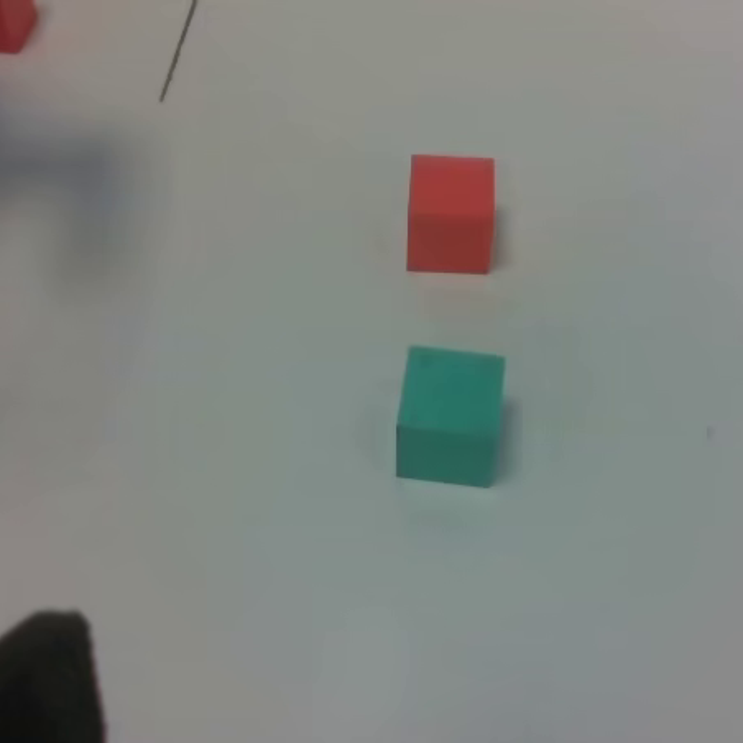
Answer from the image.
With respect to the fingers, the red cube seen at (452, 188) is located on the right.
To center on the green cube seen at (447, 426), the arm must translate right.
Only counting the approach direction, the red cube seen at (452, 188) is forward of the fingertip plane by 0.373 meters.
For the fingertips to be even with the green cube seen at (447, 426), the arm must advance 0.251 meters.
